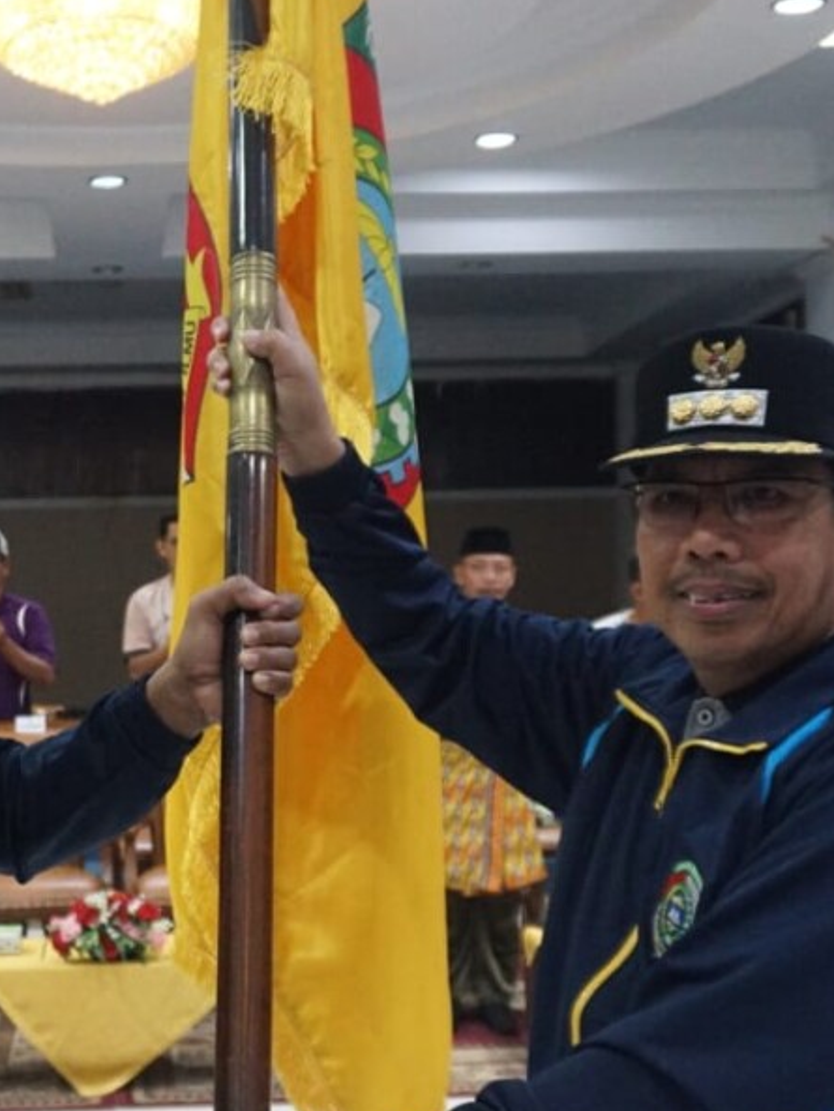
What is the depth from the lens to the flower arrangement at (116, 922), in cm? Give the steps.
Edges: (46, 927), (171, 926)
Actual span across the view ≈ 38.1 cm
Span in pixels = sqrt((171 - 46)^2 + (927 - 926)^2) = 125 px
Focal length ≈ 1560 px
Distance from the camera = focal length * actual span / span in pixels = 1560 * 38.1 / 125 = 475.5 cm
